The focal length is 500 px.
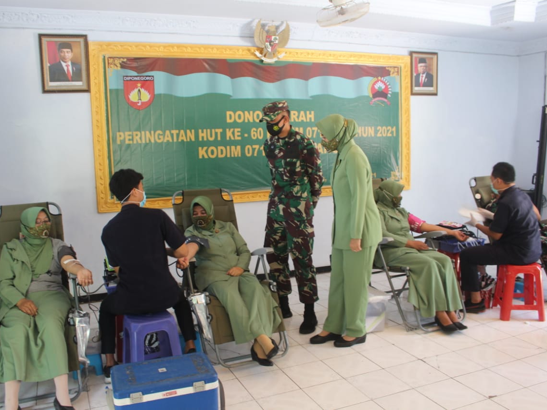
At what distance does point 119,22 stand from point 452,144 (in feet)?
13.0

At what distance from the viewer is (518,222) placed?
377 centimetres

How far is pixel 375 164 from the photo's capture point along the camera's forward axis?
558 centimetres

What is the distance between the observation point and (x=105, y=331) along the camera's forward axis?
3.03m

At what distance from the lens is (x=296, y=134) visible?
372 cm

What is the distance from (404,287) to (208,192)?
1.70m

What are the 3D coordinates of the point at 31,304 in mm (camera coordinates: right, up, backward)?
(-1399, -574, -2875)

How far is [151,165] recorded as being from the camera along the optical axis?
460 centimetres

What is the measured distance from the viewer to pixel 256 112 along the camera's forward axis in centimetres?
499

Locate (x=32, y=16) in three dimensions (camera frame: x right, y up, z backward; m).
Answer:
(-1.99, 1.56, -4.09)

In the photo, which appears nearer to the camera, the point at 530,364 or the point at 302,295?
the point at 530,364

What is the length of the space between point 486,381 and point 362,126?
318 centimetres

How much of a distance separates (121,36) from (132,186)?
2.19 m

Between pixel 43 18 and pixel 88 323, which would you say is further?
pixel 43 18

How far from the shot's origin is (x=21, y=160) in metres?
4.19

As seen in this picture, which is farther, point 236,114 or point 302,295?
point 236,114

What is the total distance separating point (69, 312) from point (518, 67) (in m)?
5.99

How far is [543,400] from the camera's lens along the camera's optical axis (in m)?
2.72

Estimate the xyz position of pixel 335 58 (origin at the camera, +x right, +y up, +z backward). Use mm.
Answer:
(652, 1537, -5295)

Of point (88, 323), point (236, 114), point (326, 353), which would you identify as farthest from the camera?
point (236, 114)

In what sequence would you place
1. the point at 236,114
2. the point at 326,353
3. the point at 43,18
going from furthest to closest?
the point at 236,114 → the point at 43,18 → the point at 326,353

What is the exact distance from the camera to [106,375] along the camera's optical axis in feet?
10.0

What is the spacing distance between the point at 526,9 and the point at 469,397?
161 inches
